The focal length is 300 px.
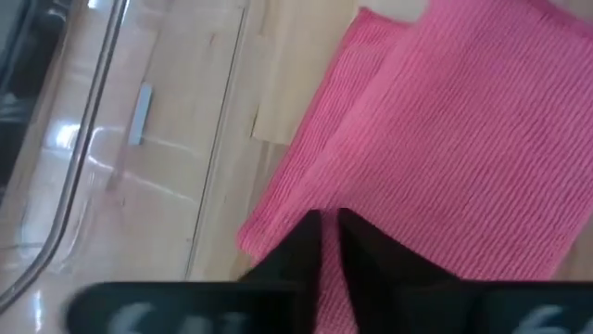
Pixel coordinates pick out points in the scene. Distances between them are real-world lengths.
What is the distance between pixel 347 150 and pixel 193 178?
0.103 metres

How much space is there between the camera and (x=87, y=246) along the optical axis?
195mm

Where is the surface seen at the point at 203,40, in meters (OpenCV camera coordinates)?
(-0.062, -0.084, 0.193)

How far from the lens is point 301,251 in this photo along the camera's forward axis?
72 mm

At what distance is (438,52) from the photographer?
0.119 m

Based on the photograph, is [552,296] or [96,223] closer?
[552,296]

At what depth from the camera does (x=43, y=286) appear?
0.201 metres

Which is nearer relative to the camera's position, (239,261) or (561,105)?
(561,105)

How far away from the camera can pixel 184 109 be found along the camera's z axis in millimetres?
189

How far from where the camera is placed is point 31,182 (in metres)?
0.218

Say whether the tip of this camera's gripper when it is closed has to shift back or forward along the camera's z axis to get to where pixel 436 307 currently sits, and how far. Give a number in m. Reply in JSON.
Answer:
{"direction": "back", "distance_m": 0.069}

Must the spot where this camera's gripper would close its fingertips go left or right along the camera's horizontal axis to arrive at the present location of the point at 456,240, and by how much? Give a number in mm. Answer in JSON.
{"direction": "right", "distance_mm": 48}

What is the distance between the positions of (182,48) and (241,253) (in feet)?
0.450

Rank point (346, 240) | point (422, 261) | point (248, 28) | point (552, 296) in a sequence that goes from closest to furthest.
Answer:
point (552, 296) < point (422, 261) < point (346, 240) < point (248, 28)

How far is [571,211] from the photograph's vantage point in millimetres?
107

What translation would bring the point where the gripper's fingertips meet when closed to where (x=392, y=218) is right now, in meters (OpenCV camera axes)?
(0.025, -0.001, 0.004)

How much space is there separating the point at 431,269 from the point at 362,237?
0.068ft

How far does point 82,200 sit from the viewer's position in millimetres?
202

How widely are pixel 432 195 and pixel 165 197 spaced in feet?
0.492

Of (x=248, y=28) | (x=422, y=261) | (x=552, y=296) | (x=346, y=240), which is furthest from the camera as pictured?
(x=248, y=28)

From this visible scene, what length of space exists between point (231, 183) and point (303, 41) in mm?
92

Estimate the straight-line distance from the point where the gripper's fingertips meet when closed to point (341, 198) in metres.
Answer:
0.013

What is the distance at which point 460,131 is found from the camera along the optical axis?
0.116 meters

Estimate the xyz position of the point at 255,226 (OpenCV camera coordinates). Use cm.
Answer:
(-2.2, 2.8, 15.0)

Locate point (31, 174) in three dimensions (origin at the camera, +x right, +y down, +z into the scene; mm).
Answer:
(-198, 4, 219)

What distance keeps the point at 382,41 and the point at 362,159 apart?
0.237ft

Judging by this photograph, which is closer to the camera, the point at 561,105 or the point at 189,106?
the point at 561,105
